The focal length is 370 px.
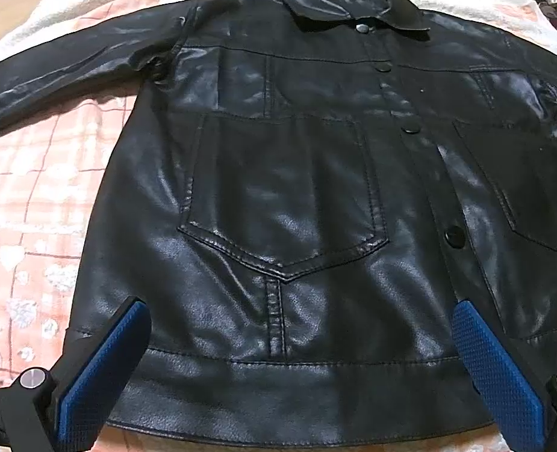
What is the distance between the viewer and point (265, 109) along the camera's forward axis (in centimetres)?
30.7

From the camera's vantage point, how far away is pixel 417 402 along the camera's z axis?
0.167 meters

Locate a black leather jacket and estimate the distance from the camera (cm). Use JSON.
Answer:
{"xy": [300, 192], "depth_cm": 24.3}

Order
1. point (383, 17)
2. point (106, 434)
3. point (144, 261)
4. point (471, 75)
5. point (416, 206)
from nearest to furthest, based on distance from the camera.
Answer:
point (106, 434)
point (144, 261)
point (416, 206)
point (471, 75)
point (383, 17)

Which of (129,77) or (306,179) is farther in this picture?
(129,77)

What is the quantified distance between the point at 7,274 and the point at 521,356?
0.899 feet

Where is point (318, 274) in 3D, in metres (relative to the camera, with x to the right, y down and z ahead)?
(0.022, 0.028, 0.210)

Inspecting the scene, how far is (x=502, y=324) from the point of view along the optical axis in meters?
0.196

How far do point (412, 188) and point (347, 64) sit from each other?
0.189 m

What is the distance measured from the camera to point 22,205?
235 millimetres

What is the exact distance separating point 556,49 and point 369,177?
579 mm

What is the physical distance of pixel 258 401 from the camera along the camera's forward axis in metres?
0.164

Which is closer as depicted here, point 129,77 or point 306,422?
point 306,422

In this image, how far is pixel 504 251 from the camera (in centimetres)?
22.5

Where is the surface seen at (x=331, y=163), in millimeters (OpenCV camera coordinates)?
(38, -45, 262)

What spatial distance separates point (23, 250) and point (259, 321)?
6.73 inches

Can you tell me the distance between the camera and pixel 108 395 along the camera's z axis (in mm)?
82

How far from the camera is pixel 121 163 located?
0.798 ft
